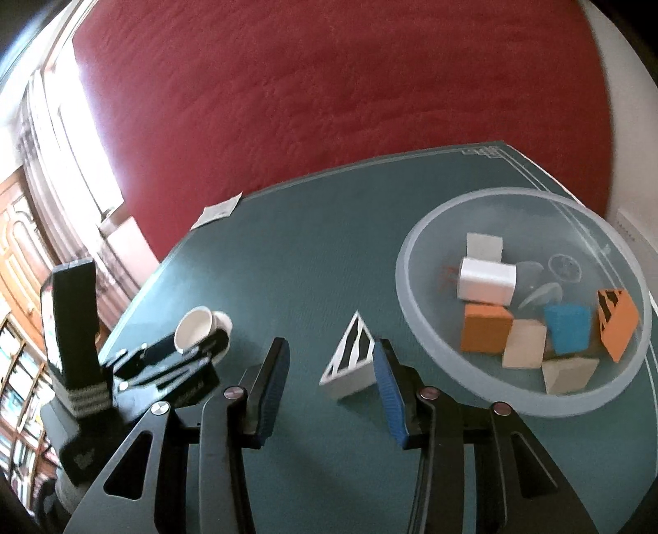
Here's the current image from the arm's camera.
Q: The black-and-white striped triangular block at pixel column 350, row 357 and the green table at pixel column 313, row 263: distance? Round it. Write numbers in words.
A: Fifteen centimetres.
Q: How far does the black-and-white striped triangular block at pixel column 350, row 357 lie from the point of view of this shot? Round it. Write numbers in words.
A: Fifteen centimetres.
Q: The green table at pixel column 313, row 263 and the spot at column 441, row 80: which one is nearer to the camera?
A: The green table at pixel column 313, row 263.
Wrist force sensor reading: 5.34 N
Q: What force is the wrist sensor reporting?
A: 5.34 N
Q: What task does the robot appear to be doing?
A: Gathering toy blocks into a container
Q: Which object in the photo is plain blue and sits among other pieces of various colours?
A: A toy block
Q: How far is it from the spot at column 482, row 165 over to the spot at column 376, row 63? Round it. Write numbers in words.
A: Thirty-two centimetres.
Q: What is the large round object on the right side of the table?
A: It is a translucent plastic bowl or tub holding several blocks.
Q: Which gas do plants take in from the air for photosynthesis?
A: Carbon dioxide
